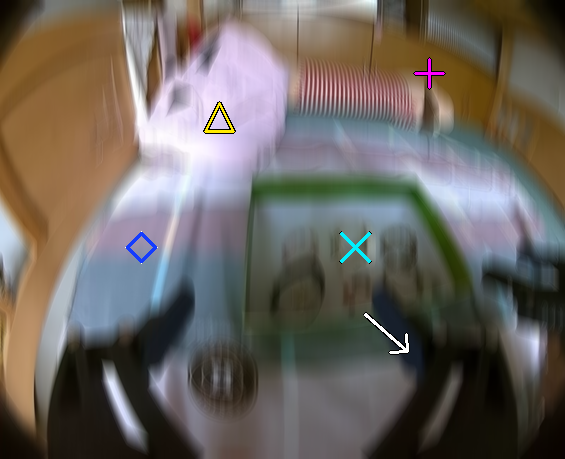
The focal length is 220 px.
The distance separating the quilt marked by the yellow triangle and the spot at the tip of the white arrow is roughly 53.5 centimetres.
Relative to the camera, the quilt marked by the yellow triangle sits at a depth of 45.6 centimetres.
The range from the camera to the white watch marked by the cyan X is 30.1 centimetres.
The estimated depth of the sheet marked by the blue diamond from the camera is 31.1 centimetres.
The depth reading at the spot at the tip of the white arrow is 6.5 centimetres.
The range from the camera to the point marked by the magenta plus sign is 79.4 centimetres.
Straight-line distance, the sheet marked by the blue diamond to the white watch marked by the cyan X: 34.4 centimetres.
